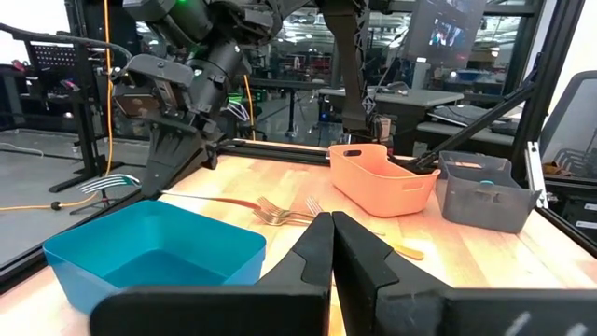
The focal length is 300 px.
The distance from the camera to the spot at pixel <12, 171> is 2764 millimetres.
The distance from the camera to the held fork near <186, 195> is 559 millimetres.
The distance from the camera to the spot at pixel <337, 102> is 1168 millimetres.
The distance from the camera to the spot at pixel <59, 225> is 1932 millimetres.
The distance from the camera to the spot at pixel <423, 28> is 955 millimetres.
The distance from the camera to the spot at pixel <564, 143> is 1144 millimetres.
